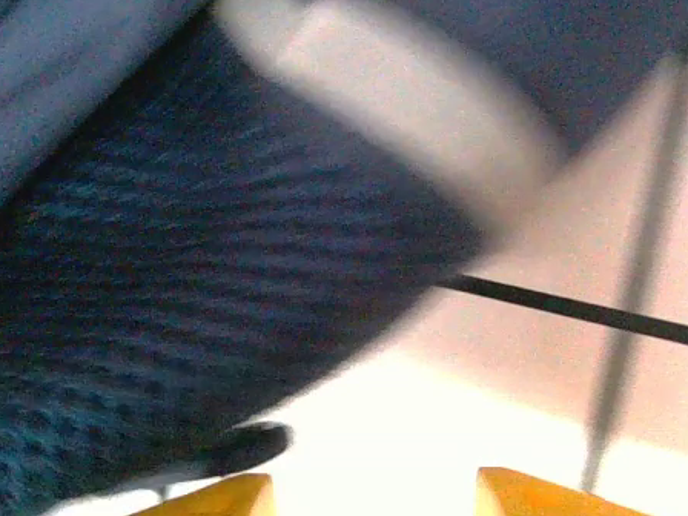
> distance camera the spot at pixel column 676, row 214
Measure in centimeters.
Around 12.7 cm
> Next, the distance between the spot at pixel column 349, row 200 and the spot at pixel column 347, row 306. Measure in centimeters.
Around 1.5 cm
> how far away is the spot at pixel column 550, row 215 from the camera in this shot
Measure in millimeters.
Around 135 mm
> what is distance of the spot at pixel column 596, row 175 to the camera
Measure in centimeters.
Around 13.2 cm
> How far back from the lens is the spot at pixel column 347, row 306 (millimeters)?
Around 87 mm
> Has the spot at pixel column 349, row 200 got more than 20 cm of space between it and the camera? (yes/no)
No
